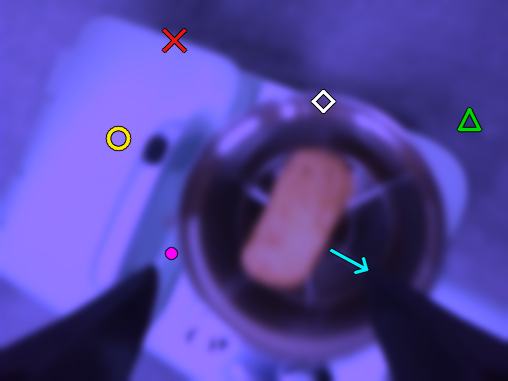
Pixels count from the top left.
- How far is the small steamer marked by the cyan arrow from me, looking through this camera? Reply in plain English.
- In this image, the depth of the small steamer marked by the cyan arrow is roughly 11.9 centimetres.
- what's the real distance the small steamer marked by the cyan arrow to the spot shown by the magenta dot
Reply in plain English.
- Measured point to point, the small steamer marked by the cyan arrow and the spot shown by the magenta dot are 21.1 centimetres apart.
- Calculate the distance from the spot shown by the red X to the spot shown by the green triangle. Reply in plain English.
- Measured in 3D, the distance from the spot shown by the red X to the spot shown by the green triangle is 26.3 centimetres.
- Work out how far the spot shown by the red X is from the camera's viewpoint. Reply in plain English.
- The spot shown by the red X sits 29.5 centimetres from the camera.
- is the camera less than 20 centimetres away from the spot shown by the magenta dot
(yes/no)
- no
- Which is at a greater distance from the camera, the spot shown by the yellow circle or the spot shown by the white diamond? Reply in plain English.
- Out of the spot shown by the yellow circle and the spot shown by the white diamond, the one further from the camera is the spot shown by the yellow circle.
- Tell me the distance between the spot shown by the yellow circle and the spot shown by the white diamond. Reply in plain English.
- The spot shown by the yellow circle and the spot shown by the white diamond are 18.5 centimetres apart.
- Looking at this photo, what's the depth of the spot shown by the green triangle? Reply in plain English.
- The distance from the camera to the spot shown by the green triangle comes out to 31.8 centimetres.
